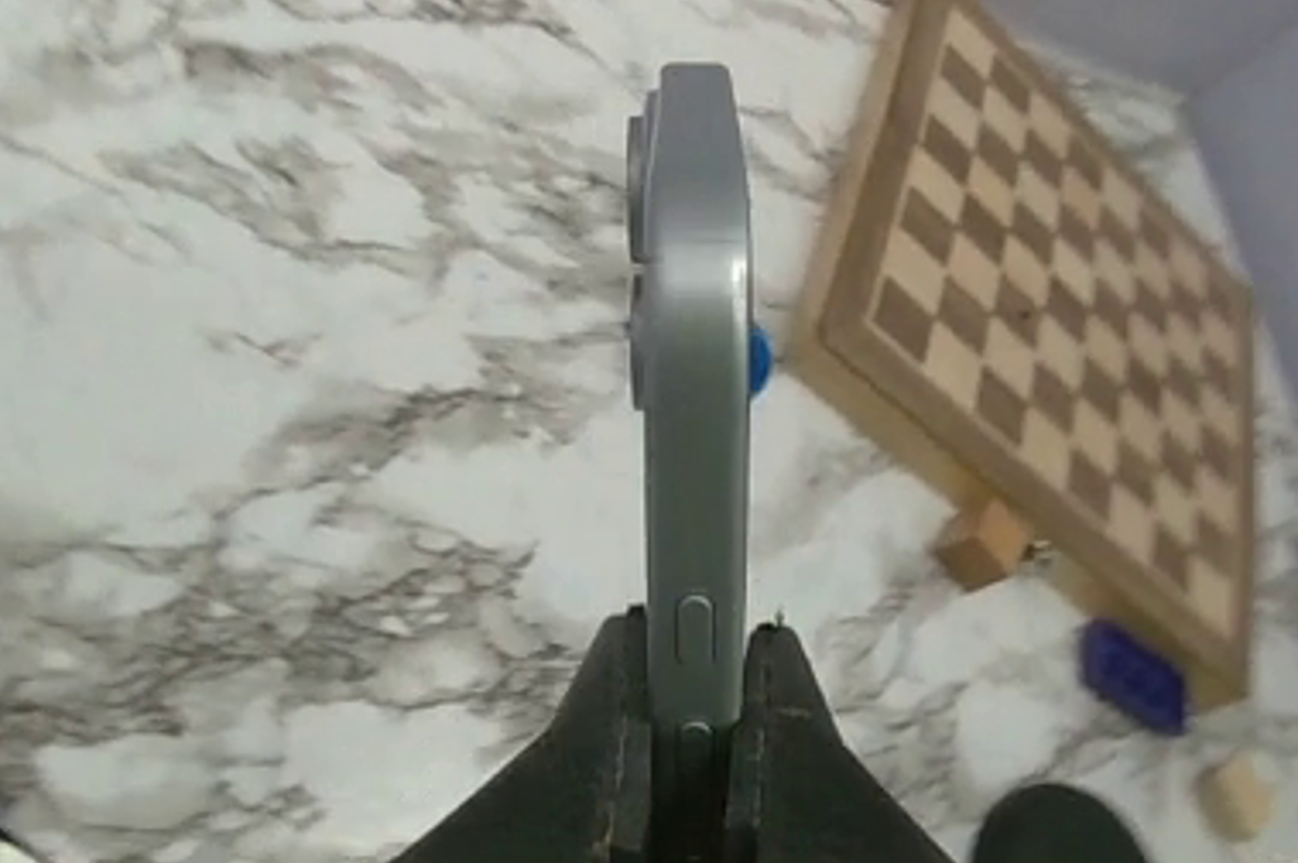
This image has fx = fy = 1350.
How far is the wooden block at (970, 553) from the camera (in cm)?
55.6
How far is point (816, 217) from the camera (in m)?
0.581
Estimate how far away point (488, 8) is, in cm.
49.4
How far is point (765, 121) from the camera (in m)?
0.583
